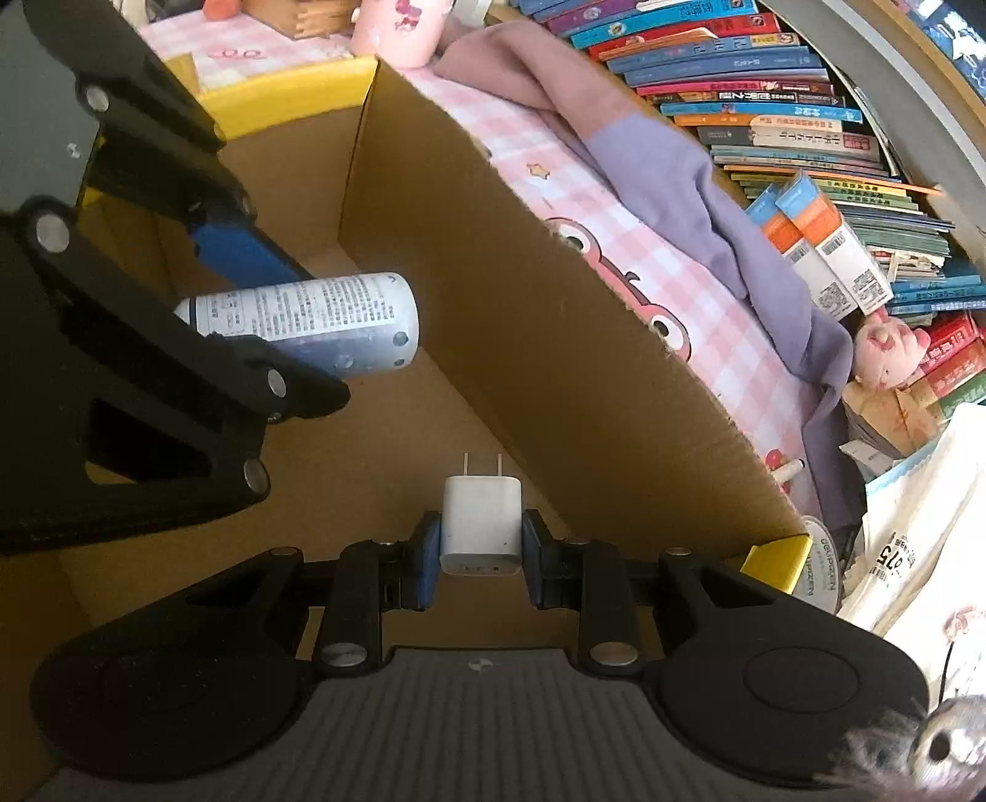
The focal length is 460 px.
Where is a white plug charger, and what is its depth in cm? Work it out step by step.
Position in the image: (480, 524)
Opposite edges: (480, 575), (481, 475)
Span in the image = sqrt((481 - 480)**2 + (575 - 475)**2) = 100 px
Physical span ~ 3.1 cm
Distance from the camera = focal length * physical span / span in the image = 460 * 3.1 / 100 = 14.3 cm
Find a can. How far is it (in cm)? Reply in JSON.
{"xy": [319, 324], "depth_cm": 12.1}
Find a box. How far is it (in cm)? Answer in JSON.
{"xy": [523, 345], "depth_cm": 17.0}
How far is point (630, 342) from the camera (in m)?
0.133
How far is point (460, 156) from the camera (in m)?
0.142
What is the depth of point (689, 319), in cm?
32.3
